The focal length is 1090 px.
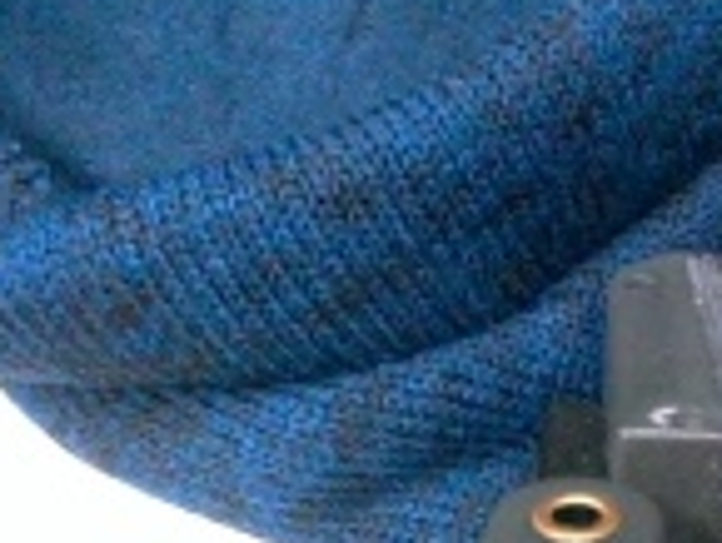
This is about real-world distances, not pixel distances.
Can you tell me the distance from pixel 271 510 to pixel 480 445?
20mm

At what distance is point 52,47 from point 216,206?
0.208ft

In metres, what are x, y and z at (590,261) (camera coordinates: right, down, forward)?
(0.026, -0.001, 0.119)

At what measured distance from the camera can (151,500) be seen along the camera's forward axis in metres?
0.105

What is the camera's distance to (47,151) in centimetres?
14.3

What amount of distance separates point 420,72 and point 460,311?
0.123ft

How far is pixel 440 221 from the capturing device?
11.1 cm

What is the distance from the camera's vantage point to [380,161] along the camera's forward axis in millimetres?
105

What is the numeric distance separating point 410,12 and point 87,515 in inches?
2.93

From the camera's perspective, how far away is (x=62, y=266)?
0.108m

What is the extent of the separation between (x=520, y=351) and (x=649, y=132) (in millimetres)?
29

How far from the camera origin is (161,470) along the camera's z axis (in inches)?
4.22

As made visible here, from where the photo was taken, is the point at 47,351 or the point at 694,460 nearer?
the point at 694,460

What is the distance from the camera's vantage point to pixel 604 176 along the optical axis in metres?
0.116

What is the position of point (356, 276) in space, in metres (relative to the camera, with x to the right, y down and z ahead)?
(0.000, 0.000, 0.110)

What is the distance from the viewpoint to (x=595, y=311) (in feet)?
0.359

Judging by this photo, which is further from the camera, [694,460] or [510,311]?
[510,311]

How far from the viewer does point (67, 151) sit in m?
0.143

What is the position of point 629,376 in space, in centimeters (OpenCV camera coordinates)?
(2.1, 0.8, 8.4)
